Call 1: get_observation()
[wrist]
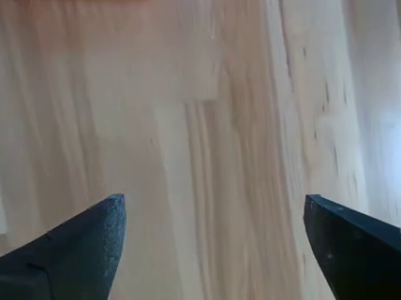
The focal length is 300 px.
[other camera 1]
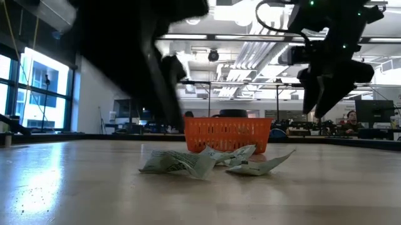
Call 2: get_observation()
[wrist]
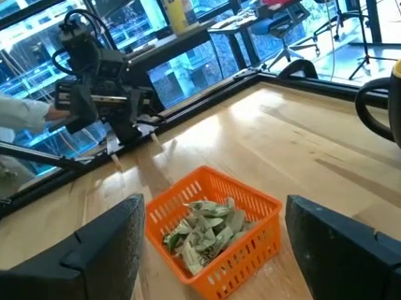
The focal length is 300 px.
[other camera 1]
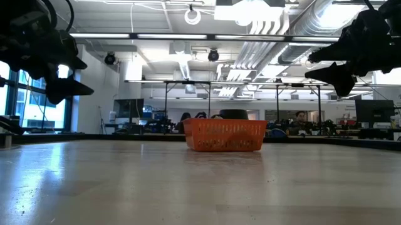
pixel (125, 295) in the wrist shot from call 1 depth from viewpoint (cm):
16.9
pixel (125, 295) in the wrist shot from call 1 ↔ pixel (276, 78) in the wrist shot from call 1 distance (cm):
15.9
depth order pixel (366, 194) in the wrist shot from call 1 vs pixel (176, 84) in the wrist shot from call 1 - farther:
pixel (366, 194) in the wrist shot from call 1
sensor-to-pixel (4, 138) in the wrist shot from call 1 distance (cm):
15.5
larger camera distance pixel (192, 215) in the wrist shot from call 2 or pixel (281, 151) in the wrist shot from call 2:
pixel (281, 151) in the wrist shot from call 2
